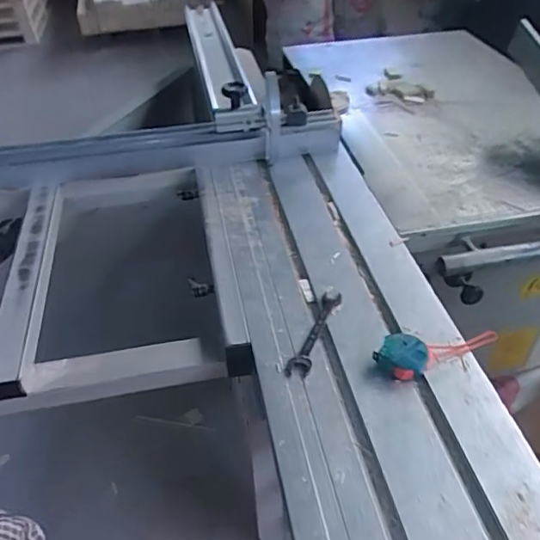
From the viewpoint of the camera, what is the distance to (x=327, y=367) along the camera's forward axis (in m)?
0.740

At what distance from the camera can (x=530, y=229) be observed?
43.14 inches

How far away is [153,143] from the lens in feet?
3.740

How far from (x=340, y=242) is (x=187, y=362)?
0.366 meters

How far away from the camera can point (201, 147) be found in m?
1.140

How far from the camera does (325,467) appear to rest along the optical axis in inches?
24.85

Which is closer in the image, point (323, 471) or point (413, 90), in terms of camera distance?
point (323, 471)

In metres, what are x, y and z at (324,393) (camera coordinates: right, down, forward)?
(0.075, 0.170, 0.713)

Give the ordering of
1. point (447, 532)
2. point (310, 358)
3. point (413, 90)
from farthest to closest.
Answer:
point (413, 90)
point (310, 358)
point (447, 532)

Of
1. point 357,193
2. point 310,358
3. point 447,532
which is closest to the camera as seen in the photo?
point 447,532

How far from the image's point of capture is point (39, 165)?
1.139m

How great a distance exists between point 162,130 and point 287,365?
0.651m

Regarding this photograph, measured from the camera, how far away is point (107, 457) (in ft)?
4.157

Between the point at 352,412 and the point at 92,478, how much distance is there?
2.750 ft

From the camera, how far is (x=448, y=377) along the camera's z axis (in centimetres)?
73.2

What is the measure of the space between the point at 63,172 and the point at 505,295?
116.3 centimetres

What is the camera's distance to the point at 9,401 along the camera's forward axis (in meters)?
0.754

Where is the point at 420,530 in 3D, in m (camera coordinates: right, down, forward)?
(0.169, 0.294, 0.581)

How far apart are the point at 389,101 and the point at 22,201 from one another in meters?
1.057

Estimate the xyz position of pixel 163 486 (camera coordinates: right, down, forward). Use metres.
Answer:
(-0.262, 0.534, 1.275)

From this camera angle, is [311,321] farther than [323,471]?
Yes

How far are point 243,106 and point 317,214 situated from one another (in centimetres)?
33.9

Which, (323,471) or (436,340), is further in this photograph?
(436,340)
